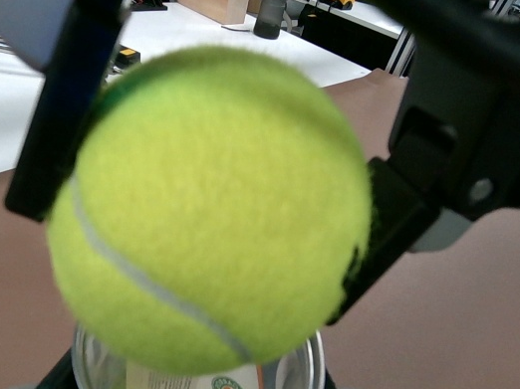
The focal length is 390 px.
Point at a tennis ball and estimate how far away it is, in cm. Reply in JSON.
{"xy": [210, 214], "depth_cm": 7.8}
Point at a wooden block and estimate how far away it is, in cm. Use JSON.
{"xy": [221, 2], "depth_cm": 113.2}
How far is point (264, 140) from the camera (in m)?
0.079
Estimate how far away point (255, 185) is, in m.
0.079
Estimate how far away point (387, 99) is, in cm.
89.4
